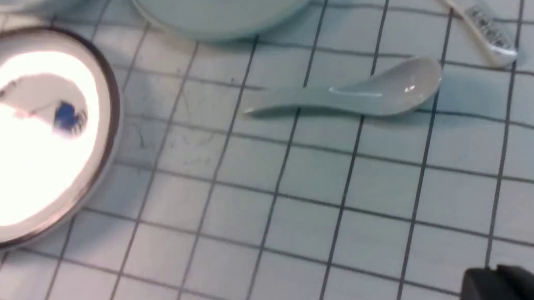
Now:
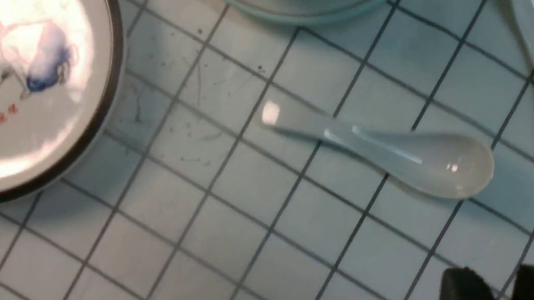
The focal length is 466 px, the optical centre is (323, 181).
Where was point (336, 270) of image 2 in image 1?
[344, 208]
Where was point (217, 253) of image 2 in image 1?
[234, 229]
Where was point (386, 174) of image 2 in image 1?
[361, 117]
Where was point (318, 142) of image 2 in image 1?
[296, 113]
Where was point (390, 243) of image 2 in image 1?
[384, 170]
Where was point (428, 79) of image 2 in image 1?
[368, 42]
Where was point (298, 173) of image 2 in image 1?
[287, 143]
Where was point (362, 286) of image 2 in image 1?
[371, 215]
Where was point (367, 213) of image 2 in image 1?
[356, 154]
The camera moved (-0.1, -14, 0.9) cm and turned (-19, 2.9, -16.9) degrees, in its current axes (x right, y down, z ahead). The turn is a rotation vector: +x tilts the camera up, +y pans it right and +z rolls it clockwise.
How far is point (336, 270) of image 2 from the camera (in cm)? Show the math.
In image 1: (344, 208)
Lens distortion: small
With the camera's turn undone = (344, 208) rotated by (19, -2.9, 16.9) degrees = (335, 54)
Disparity in y = 54 - 270 = -216 px
Pixels from centre = 54 - 181 = -127 px
Depth = (focal length * move down - pixels from centre * move ahead) / disparity = (466 * (-14) - (-127) * 0.9) / (-216) = (-6524 - (-114.3)) / (-216) = -6409.7 / (-216) = 29.7 cm
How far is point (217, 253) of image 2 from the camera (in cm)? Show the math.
In image 1: (234, 229)
Lens distortion: small
With the camera's turn undone = (234, 229) rotated by (19, -2.9, 16.9) degrees = (219, 41)
Disparity in y = 41 - 253 = -212 px
Pixels from centre = 41 - 181 = -140 px
Depth = (focal length * move down - pixels from centre * move ahead) / disparity = (466 * (-14) - (-140) * 0.9) / (-212) = (-6524 - (-126)) / (-212) = -6398 / (-212) = 30.2 cm
